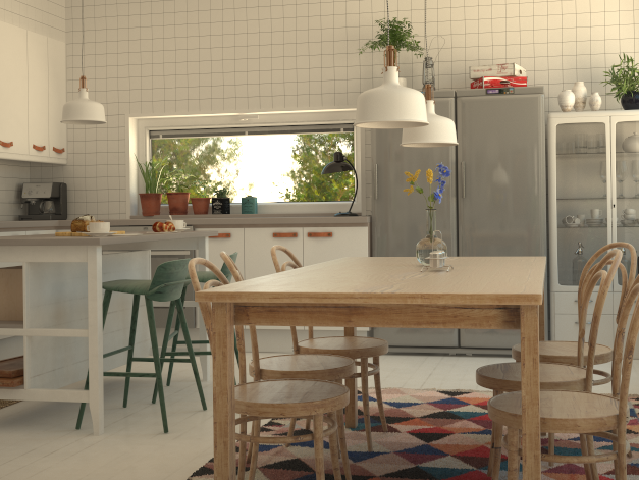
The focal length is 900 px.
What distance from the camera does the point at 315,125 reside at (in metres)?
6.85

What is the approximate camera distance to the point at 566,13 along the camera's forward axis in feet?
20.3

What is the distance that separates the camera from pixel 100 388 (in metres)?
4.02

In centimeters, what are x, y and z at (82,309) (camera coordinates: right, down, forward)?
(-119, 34, 457)

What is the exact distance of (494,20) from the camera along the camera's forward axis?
20.7ft

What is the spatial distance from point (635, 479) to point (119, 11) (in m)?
5.38

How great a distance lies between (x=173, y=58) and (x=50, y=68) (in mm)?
938

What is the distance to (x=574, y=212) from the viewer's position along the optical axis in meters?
5.78

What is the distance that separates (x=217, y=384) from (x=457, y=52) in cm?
446

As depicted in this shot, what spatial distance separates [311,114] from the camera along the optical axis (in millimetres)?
6817

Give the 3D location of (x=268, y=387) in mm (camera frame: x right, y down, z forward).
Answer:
(-158, 460, 2844)

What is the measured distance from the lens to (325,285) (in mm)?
2518

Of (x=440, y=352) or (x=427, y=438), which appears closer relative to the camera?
(x=427, y=438)

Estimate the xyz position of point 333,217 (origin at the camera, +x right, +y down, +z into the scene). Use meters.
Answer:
(0.10, -0.15, 6.05)

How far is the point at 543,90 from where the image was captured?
18.9 feet

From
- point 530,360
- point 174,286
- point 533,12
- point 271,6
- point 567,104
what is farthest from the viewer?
point 271,6

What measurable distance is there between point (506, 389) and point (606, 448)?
931 mm

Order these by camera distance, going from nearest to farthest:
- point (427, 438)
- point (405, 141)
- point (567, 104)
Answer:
point (405, 141)
point (427, 438)
point (567, 104)

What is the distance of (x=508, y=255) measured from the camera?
230 inches

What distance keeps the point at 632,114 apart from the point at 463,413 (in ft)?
8.24

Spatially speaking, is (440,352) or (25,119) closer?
(440,352)

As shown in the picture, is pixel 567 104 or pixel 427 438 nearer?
pixel 427 438

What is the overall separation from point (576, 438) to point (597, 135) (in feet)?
8.46
